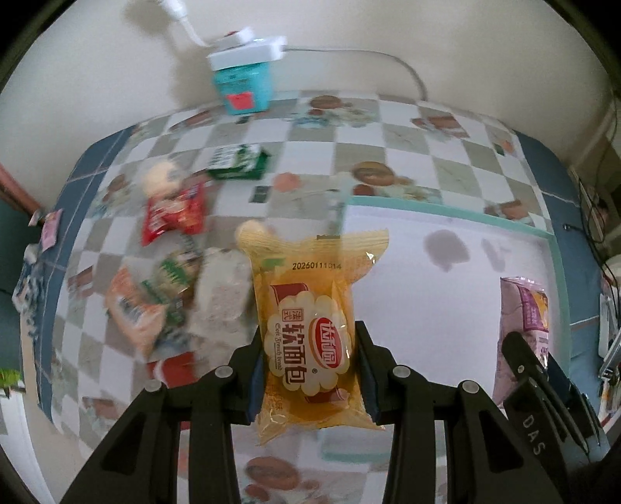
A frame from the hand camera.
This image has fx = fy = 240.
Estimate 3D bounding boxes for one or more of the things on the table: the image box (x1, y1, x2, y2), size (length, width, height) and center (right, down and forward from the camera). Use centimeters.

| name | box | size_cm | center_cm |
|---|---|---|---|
| orange snack package | [105, 266, 167, 358] | [8.6, 5.8, 4.2] | [-18.5, 5.9, 19.6] |
| green snack package | [142, 249, 202, 327] | [7.5, 6.3, 2.0] | [-13.4, 3.3, 21.5] |
| red snack package | [142, 183, 205, 246] | [8.0, 6.7, 4.2] | [-15.9, -4.5, 24.0] |
| green box | [206, 144, 269, 180] | [7.1, 4.2, 2.6] | [-8.7, -10.7, 27.0] |

